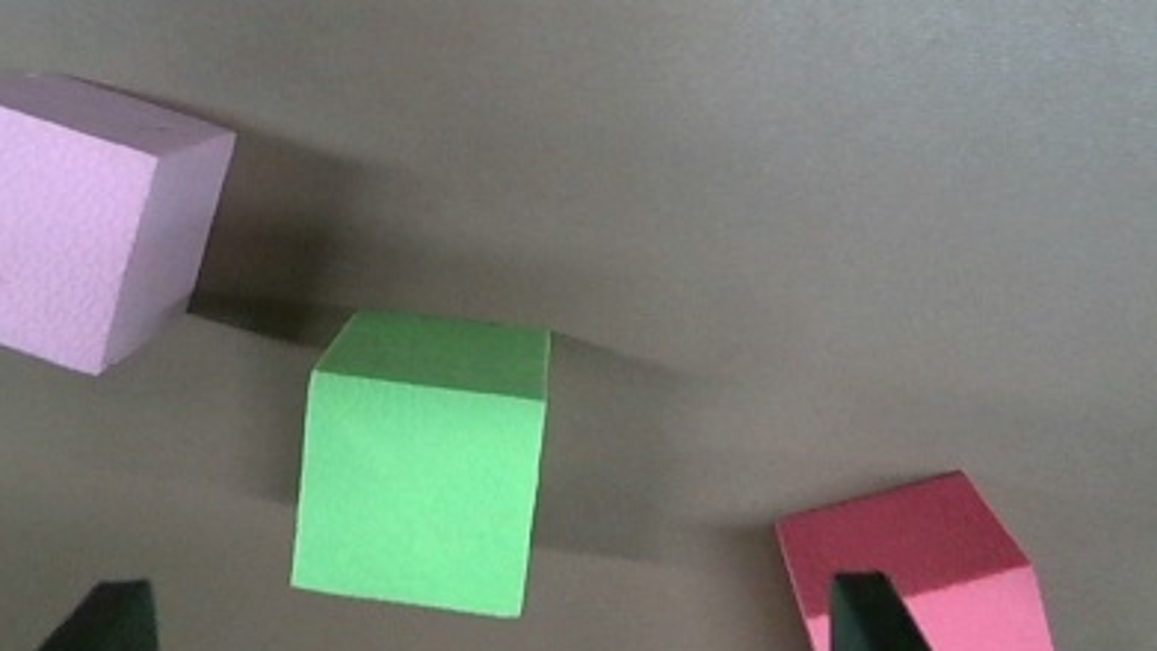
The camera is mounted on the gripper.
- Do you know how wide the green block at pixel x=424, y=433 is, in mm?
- 60 millimetres.
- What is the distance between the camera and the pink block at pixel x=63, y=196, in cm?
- 28.3 centimetres.
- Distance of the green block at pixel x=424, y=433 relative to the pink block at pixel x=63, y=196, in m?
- 0.108 metres.
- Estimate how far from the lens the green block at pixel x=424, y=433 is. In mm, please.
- 292 millimetres.
